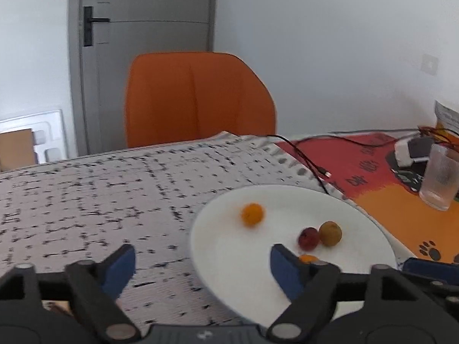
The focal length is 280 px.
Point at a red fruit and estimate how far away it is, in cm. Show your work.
Pixel: (308, 238)
Opposite edges: (299, 248), (317, 230)
Size in the image = √((317 − 299)² + (248 − 230)²) = 25 px
True size ≈ 2.6 cm
Depth = focal length × true size ÷ size in the image = 280 × 2.6 ÷ 25 = 29.1 cm
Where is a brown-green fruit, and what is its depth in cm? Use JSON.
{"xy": [330, 232], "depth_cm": 27.9}
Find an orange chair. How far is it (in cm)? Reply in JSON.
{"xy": [199, 100], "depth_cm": 81.7}
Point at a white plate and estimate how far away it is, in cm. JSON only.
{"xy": [351, 217], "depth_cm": 29.5}
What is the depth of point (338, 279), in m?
0.085
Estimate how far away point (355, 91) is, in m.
0.852
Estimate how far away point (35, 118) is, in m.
1.401
